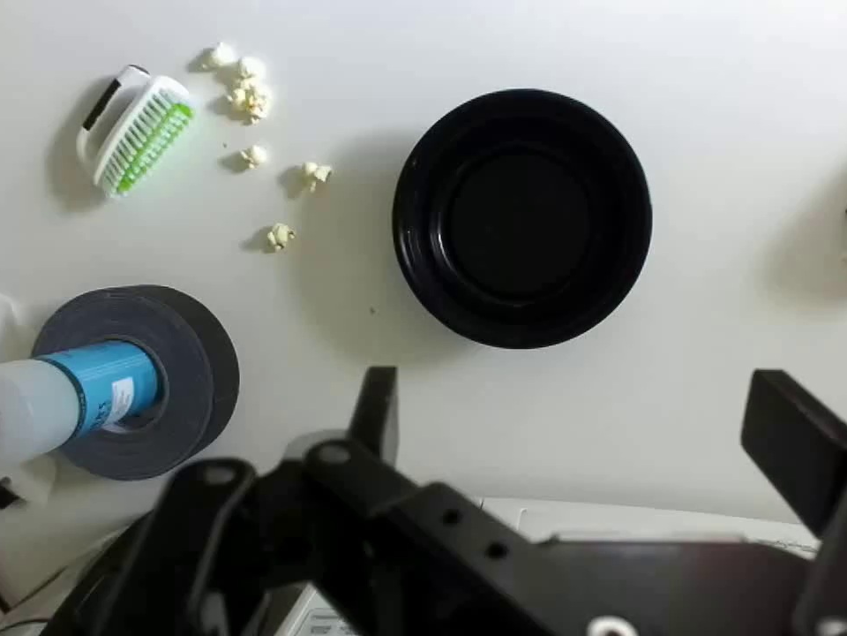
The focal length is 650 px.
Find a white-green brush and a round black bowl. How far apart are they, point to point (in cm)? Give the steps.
White-green brush: pixel (146, 98), depth ≈ 49.2 cm
Round black bowl: pixel (523, 201), depth ≈ 50.3 cm
Difference in the image plane ≈ 29.7 cm
Depth difference = 50.3 - 49.2 = 1.1 cm
Distance = √(difference in the image plane² + depth difference²) = √(29.7² + 1.1²) = 29.7 cm
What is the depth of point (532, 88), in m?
0.491
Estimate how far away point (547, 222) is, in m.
0.503
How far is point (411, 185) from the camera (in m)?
0.466
